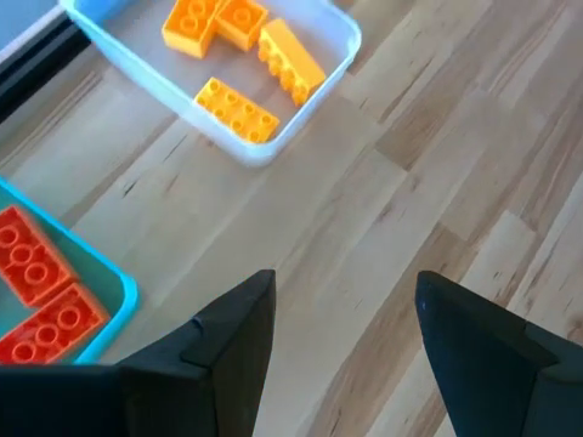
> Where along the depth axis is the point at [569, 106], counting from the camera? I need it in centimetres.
36.1
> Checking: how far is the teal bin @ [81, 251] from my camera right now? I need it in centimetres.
29.6
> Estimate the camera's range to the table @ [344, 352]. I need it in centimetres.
29.5
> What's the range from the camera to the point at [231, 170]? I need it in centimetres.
31.9
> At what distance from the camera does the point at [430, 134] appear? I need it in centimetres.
34.2
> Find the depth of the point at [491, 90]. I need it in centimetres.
35.7
